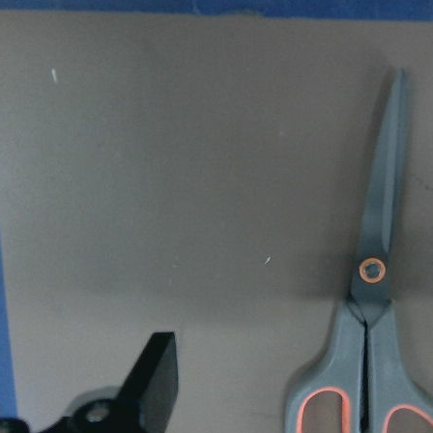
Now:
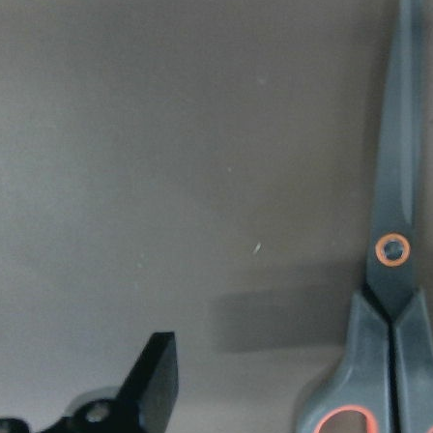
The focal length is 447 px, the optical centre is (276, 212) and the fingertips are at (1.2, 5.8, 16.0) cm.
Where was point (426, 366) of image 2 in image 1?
[391, 361]
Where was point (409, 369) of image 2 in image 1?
[378, 362]
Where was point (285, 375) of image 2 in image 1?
[280, 361]
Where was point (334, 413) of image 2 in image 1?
[317, 392]
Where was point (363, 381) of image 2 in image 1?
[342, 369]
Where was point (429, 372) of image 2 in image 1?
[393, 365]
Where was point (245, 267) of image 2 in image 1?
[257, 274]
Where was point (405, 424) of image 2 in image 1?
[372, 404]
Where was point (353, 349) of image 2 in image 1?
[335, 343]
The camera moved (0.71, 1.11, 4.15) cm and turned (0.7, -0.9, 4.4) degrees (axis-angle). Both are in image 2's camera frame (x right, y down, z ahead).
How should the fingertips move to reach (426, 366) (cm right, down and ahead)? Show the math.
In image 1: (391, 361)
Lens distortion: small
Without the rotation = (391, 361) rotated by (-0.7, 0.9, -4.4) degrees = (410, 358)
Parallax in x = 410 − 426 = -16 px
Pixels from centre = 410 − 276 = 134 px
Depth = (focal length × move right − pixels from centre × move ahead) / parallax = (447 × 0.71 − 134 × 4.15) / (-16) = (317.37 − 556.1) / (-16) = -238.73 / (-16) = 14.9 cm
Right of the camera = (x − centre x) × depth / focal length = (426 − 276) × 14.9 / 447 = 5.0 cm
Down from the camera = (y − centre y) × depth / focal length = (366 − 212) × 14.9 / 447 = 5.1 cm
From the fingertips = (right, down, depth) − fingertips = (5.0, 5.1, 14.9) − (1.2, 5.8, 16.0) = (3.8, -0.7, -1.1) cm
Is that point where the fingertips would close? maybe
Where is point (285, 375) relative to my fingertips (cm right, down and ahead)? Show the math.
In image 1: (280, 361)
Lens distortion: small
Without the rotation = (280, 361) rotated by (-0.7, 0.9, -4.4) degrees = (299, 366)
Parallax in x = 299 − 285 = 14 px
Pixels from centre = 299 − 276 = 23 px
Depth = (focal length × move right − pixels from centre × move ahead) / parallax = (447 × 0.71 − 23 × 4.15) / 14 = (317.37 − 95.45) / 14 = 221.92 / 14 = 15.9 cm
Right of the camera = (x − centre x) × depth / focal length = (285 − 276) × 15.9 / 447 = 0.3 cm
Down from the camera = (y − centre y) × depth / focal length = (375 − 212) × 15.9 / 447 = 5.8 cm
From the fingertips = (right, down, depth) − fingertips = (0.3, 5.8, 15.9) − (1.2, 5.8, 16.0) = (-0.9, 0.0, -0.1) cm
Is that point where the fingertips would close? yes
